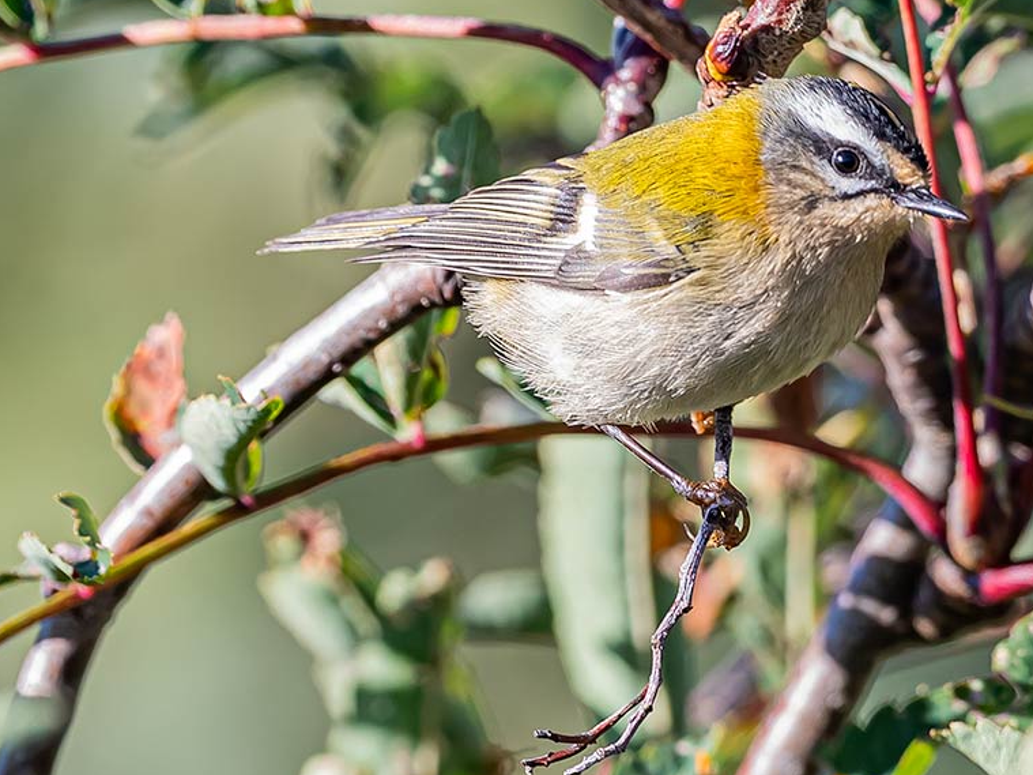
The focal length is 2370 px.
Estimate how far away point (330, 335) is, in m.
0.280
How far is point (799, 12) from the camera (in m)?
0.260
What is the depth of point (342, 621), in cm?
34.2
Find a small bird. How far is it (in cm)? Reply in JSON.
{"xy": [675, 258], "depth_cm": 31.4}
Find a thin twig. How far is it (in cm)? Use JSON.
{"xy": [957, 339], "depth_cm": 28.1}
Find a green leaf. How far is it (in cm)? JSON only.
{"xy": [598, 571], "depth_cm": 34.7}
